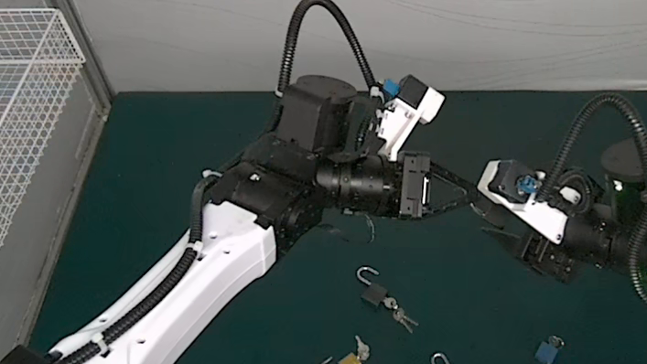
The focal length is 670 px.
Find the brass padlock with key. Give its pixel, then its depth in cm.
(353, 363), 90.6 cm
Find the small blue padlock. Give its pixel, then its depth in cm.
(547, 351), 92.3 cm
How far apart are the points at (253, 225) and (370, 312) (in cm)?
46.4
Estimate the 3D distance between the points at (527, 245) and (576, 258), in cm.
4.6
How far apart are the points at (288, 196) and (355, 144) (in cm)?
10.2
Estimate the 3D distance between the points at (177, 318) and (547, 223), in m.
0.33
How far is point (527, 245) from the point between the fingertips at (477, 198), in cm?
9.5
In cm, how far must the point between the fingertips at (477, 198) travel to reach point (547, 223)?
11.0
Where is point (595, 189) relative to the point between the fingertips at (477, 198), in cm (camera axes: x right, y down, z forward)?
10.8, -1.3, -6.0
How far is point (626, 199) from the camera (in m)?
0.53
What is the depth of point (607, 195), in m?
0.55
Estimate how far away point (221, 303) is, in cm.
53.0
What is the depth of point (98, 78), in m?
1.21
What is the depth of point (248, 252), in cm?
52.8
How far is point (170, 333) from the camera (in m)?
0.47
